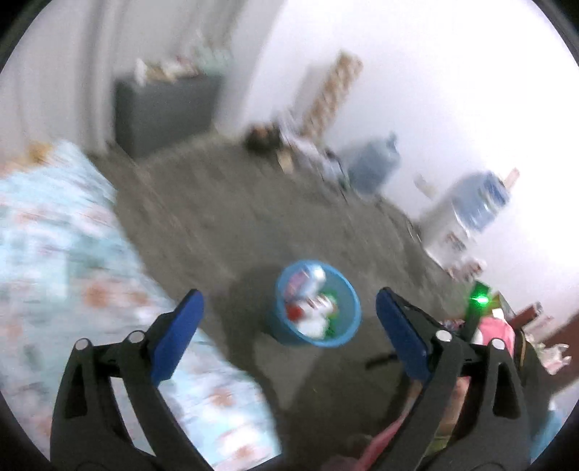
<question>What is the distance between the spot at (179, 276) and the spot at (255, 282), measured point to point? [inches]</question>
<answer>11</answer>
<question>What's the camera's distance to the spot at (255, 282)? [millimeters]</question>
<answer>785</answer>
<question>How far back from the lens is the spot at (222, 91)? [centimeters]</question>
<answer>115</answer>
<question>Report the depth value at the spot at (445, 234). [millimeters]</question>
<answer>1235</answer>
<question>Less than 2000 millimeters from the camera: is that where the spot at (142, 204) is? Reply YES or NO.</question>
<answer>YES</answer>
